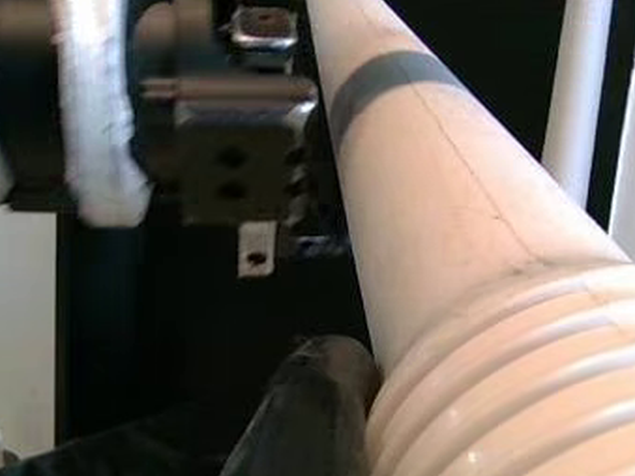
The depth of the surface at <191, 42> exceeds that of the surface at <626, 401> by 80 millimeters.
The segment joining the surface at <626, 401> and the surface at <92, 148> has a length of 116 millimeters.
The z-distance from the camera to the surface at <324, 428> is 70 millimeters.
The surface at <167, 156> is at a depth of 154 millimeters.
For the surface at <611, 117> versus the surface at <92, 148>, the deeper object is the surface at <611, 117>.
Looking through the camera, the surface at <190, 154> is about 152 millimeters away.
